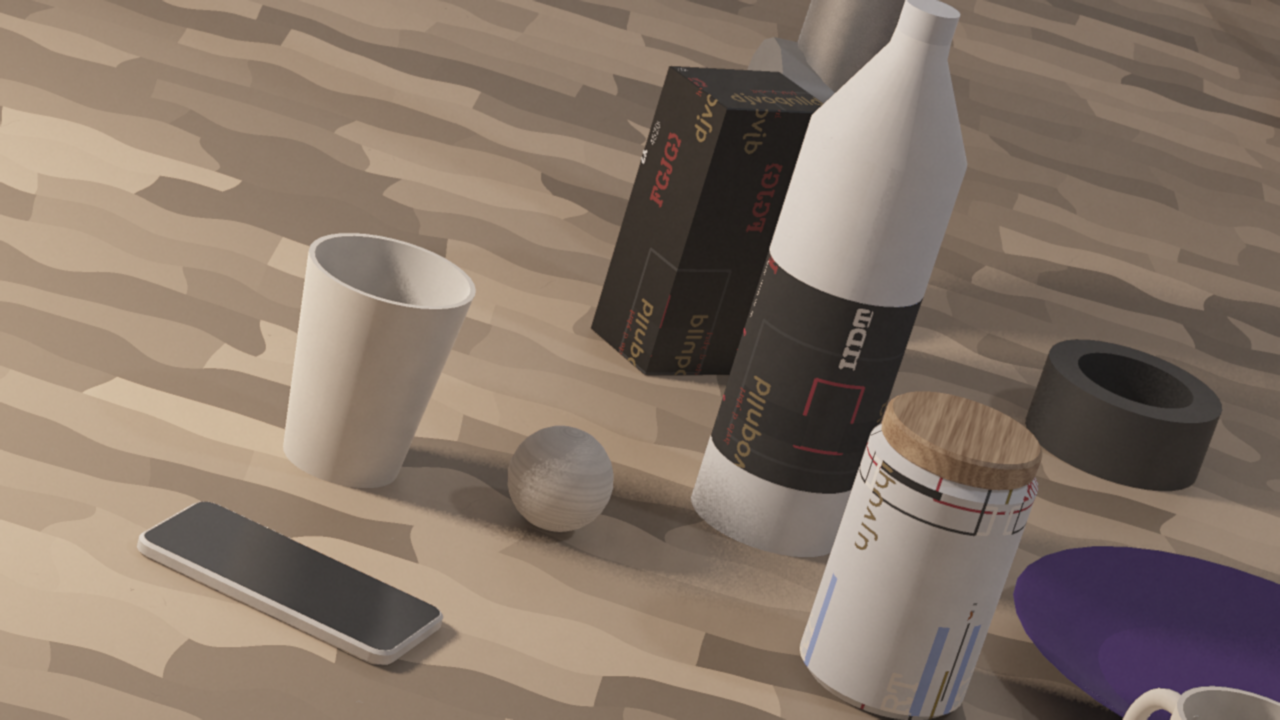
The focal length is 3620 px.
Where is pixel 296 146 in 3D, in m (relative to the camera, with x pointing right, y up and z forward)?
(-0.225, 0.140, 2.370)

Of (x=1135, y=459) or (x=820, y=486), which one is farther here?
(x=1135, y=459)

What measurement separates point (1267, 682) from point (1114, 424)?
25.5 cm

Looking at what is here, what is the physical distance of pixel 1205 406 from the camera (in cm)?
225.9

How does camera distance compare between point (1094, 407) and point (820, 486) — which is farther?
point (1094, 407)

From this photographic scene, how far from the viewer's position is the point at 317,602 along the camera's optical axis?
5.822 feet

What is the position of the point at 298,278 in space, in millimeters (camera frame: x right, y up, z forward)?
(-204, 49, 2166)

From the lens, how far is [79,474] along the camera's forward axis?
1848 mm

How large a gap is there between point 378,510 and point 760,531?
0.728 feet

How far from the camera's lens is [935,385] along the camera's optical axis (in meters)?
2.30

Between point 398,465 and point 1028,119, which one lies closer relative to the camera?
point 398,465

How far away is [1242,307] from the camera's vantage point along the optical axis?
102.76 inches

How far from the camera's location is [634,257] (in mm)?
2185

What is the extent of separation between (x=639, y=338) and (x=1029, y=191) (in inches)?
24.51

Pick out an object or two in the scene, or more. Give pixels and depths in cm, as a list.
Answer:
- ball (560, 478): 191.0 cm

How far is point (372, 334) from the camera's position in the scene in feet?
6.16

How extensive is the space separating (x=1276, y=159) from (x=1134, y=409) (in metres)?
0.82

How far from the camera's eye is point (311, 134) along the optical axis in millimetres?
2398
